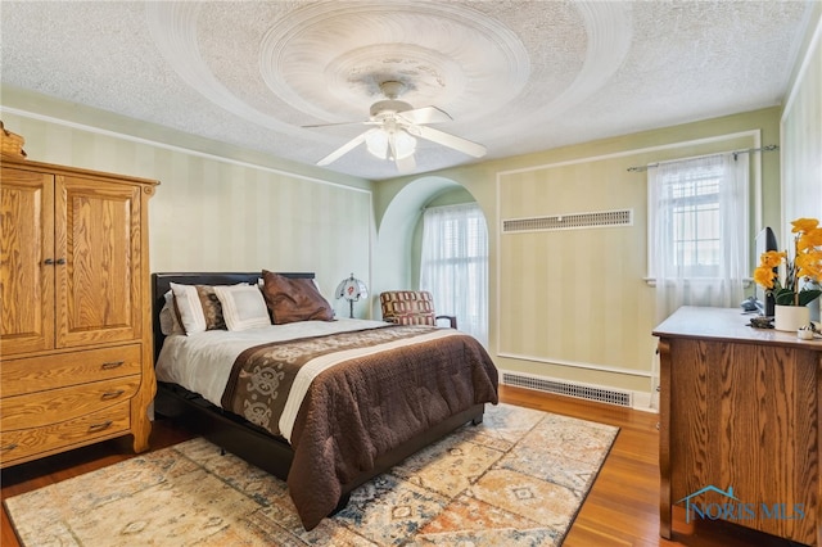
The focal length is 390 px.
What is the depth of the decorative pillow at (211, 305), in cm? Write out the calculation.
Opposite edges: (205, 285), (216, 330)
True size ≈ 36.1 cm
Size in the image = √((216 - 205)² + (330 - 285)²) = 46 px
Depth = focal length · true size / size in the image = 390 · 36.1 / 46 = 306.1 cm
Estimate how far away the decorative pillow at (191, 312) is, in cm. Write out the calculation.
Opposite edges: (182, 284), (196, 333)
True size ≈ 38.7 cm
Size in the image = √((196 - 182)² + (333 - 284)²) = 51 px
Depth = focal length · true size / size in the image = 390 · 38.7 / 51 = 295.9 cm
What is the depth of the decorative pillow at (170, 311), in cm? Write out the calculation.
Opposite edges: (168, 290), (181, 334)
True size ≈ 36.0 cm
Size in the image = √((181 - 168)² + (334 - 290)²) = 46 px
Depth = focal length · true size / size in the image = 390 · 36.0 / 46 = 305.2 cm
